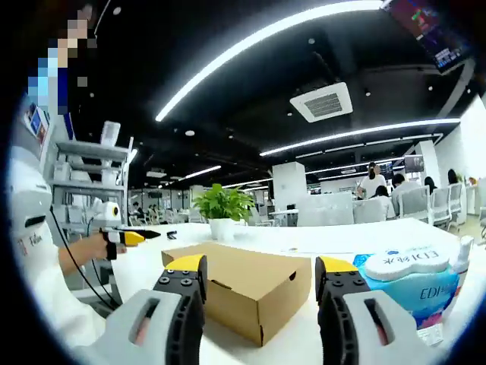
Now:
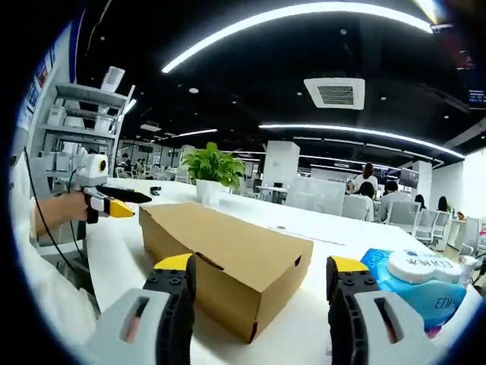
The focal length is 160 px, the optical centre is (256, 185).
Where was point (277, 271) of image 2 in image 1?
[271, 285]
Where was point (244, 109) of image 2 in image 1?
[242, 141]
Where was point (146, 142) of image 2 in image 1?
[154, 188]
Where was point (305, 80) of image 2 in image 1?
[291, 100]
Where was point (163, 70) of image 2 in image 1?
[156, 119]
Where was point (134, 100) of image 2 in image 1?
[135, 150]
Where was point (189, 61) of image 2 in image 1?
[179, 105]
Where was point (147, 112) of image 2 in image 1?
[150, 159]
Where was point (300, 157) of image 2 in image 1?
[306, 174]
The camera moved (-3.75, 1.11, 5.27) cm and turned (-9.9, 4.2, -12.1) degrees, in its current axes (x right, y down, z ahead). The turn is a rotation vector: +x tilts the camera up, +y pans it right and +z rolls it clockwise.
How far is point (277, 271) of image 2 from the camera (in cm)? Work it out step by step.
Same point in image 1: (271, 285)
Lens distortion: too large to triangulate
Depth ≈ 13.5 cm
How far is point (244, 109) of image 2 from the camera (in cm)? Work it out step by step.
Same point in image 1: (242, 141)
Lens distortion: too large to triangulate
Depth ≈ 368.0 cm
